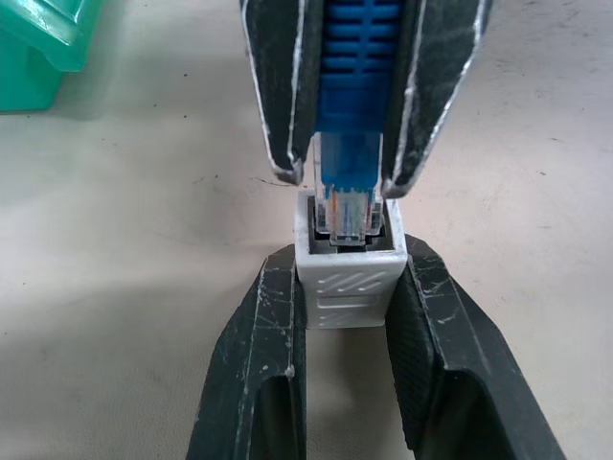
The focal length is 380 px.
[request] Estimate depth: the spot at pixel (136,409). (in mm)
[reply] 88 mm
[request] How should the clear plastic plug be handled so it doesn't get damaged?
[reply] Gently, keeping it straight
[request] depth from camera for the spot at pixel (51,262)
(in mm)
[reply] 108 mm
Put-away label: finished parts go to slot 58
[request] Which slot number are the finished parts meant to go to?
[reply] Slot 58
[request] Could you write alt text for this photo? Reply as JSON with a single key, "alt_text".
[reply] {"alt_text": "Two black grippers bring a blue-booted network plug and a small white socket together above a pale surface."}
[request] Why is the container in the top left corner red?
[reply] It isn't red; the container in the top left corner is green.
